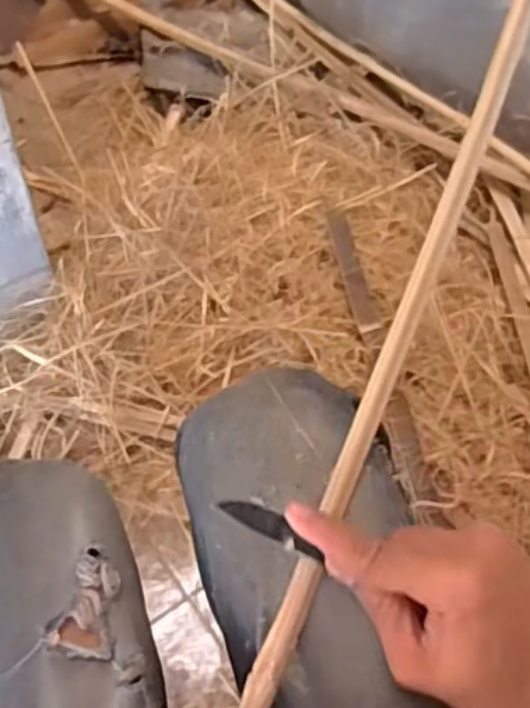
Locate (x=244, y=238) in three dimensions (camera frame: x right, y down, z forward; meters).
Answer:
(-0.028, -0.149, 1.050)

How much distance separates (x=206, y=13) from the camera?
4.419 feet

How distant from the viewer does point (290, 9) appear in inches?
54.61

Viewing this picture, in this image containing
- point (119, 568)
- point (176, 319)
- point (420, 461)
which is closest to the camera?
point (119, 568)

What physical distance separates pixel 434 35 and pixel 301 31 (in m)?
0.251

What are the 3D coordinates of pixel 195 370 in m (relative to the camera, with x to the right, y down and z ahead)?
(-0.086, 0.020, 0.987)

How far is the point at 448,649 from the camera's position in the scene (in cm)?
37.8

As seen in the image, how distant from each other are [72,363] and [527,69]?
2.389 ft

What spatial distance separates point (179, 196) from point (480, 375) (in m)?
0.434

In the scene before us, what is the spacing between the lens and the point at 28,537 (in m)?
0.437

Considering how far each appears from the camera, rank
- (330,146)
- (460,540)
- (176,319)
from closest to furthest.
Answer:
(460,540), (176,319), (330,146)

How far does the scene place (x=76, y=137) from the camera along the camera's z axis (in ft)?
4.023

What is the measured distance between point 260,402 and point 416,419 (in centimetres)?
54.1

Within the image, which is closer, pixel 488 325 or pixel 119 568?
pixel 119 568

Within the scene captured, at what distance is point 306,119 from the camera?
3.856 feet

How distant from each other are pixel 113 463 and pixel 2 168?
35.4 centimetres

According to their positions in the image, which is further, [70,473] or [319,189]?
[319,189]

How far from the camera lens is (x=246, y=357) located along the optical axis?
1017 millimetres

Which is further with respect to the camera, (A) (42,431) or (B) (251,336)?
(B) (251,336)

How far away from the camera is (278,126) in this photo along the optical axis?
116.2cm

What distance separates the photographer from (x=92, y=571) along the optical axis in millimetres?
440

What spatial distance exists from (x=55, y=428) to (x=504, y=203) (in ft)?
2.168

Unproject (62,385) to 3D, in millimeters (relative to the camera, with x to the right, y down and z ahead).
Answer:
(-241, 38, 947)
